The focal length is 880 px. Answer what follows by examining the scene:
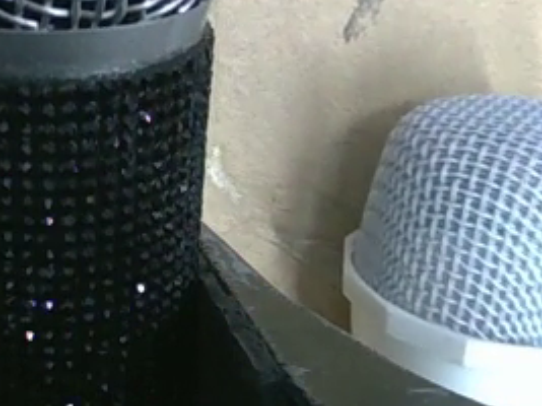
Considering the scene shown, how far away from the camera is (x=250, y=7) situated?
0.511 feet

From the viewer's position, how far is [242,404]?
0.090 meters

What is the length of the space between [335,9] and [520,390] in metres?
0.071

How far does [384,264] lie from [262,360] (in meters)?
0.076

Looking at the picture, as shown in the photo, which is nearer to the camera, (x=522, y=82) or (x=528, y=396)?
(x=528, y=396)

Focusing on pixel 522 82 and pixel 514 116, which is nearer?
pixel 514 116

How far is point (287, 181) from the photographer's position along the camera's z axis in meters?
0.172

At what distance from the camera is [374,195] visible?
0.543ft

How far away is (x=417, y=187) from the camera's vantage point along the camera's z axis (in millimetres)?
157

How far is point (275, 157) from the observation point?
16.9 cm

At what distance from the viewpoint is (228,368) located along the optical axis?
0.318 feet

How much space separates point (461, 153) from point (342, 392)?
8.2 centimetres

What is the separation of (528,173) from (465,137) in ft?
0.037

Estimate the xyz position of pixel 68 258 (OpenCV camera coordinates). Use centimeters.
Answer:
(-2.1, 0.6, 9.1)

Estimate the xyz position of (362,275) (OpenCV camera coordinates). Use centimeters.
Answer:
(1.5, 1.3, 16.7)

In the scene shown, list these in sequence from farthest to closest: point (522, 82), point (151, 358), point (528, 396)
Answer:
point (522, 82), point (528, 396), point (151, 358)

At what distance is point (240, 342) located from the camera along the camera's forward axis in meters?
0.092

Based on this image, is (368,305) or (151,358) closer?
(151,358)

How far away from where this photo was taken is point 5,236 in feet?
0.291

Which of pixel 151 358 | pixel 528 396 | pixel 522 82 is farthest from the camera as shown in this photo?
pixel 522 82

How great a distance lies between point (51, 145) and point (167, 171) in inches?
0.56

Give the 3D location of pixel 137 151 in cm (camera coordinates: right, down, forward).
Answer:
(-1.4, -0.5, 8.9)

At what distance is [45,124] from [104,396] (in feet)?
0.121
